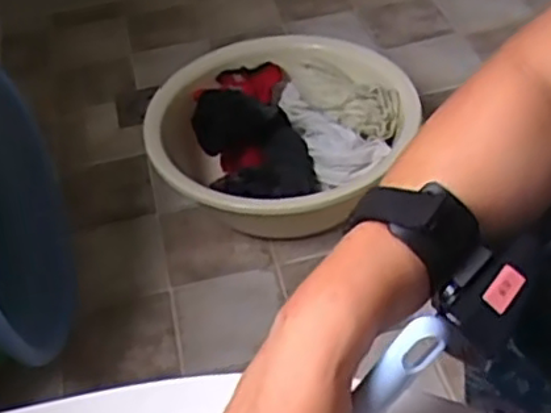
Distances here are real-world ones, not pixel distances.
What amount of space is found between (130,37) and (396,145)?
0.68 metres

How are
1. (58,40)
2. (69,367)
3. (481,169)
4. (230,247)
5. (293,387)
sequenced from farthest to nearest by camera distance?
(58,40) → (230,247) → (69,367) → (481,169) → (293,387)

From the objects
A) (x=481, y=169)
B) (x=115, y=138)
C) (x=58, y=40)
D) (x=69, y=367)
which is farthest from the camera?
(x=58, y=40)

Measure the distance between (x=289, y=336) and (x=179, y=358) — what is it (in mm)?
601

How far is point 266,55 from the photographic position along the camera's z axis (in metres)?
1.22

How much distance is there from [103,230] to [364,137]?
40.1 cm

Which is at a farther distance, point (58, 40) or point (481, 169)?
point (58, 40)

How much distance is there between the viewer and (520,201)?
39.1cm

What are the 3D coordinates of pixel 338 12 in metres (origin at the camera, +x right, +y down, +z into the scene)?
(0.123, -0.380, 1.486)

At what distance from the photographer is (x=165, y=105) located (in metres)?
1.11

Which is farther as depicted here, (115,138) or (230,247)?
(115,138)

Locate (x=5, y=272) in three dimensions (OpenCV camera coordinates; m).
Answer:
(-0.320, 0.079, 0.890)

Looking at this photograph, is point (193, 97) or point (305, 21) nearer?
point (193, 97)

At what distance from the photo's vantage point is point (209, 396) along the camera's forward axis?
46.4 cm

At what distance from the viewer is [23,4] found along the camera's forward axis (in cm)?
140.0

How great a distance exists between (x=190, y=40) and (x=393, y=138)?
0.57 metres

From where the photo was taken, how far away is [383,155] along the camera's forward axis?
105.9 centimetres

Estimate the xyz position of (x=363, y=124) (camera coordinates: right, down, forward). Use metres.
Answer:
(0.126, -0.118, 1.092)

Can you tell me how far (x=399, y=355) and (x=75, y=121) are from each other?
3.437 feet

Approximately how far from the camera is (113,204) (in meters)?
1.15

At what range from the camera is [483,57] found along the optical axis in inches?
54.56

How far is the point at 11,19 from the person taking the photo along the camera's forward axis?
1410mm

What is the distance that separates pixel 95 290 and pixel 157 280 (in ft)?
0.28
